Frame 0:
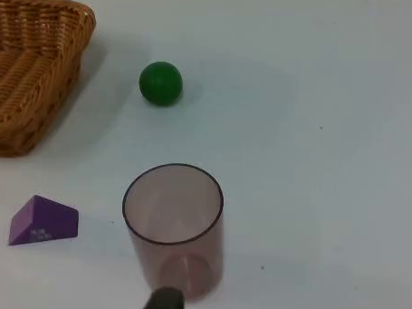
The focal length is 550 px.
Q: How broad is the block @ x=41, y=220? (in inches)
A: Looks like 1.5 inches.
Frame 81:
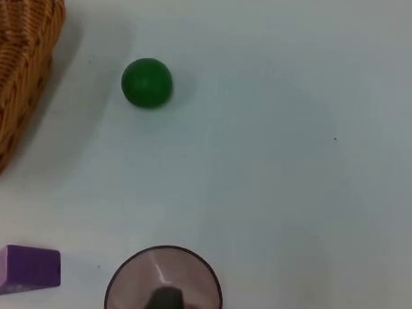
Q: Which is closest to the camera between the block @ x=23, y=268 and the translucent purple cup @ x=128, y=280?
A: Closer: the translucent purple cup
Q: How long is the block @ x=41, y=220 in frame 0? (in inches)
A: That's around 2.2 inches.
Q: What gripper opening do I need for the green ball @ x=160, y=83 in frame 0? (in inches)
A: I'd put it at 1.7 inches.
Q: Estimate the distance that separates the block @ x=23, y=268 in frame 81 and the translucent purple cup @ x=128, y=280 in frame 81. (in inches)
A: It's about 4.5 inches.
